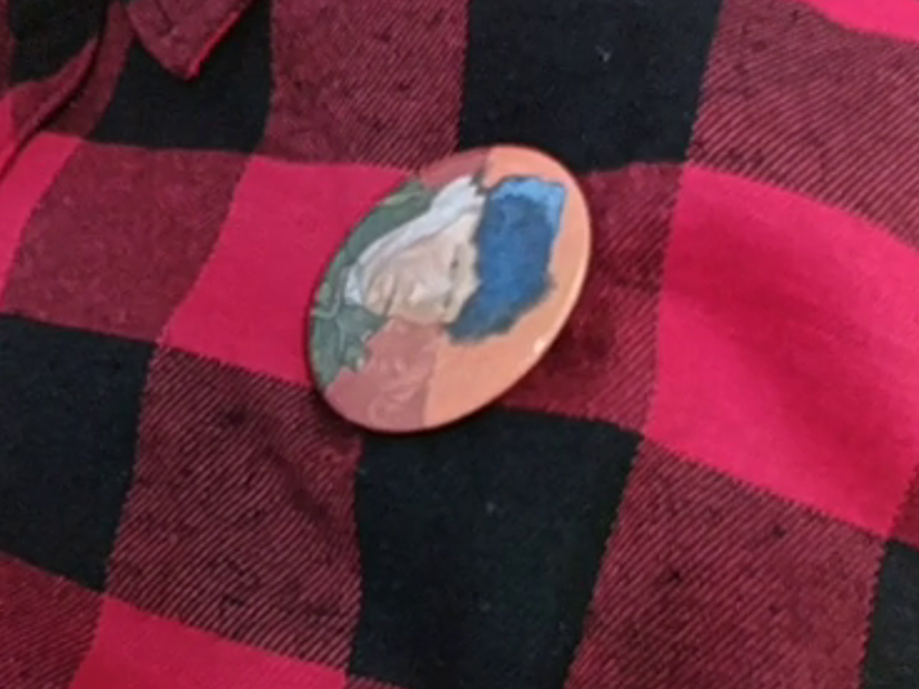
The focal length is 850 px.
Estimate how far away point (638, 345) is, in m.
0.10
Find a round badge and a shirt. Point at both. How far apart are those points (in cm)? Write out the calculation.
Round badge: pixel (445, 295), depth ≈ 10.8 cm
Shirt: pixel (852, 595), depth ≈ 9.5 cm
Offset across the image ≈ 6.2 cm
Depth offset = 10.8 − 9.5 = 1.3 cm
Distance = √(offset across the image² + depth offset²) = √(6.2² + 1.3²) = 6.3 cm
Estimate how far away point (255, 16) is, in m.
0.14
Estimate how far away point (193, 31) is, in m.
0.13
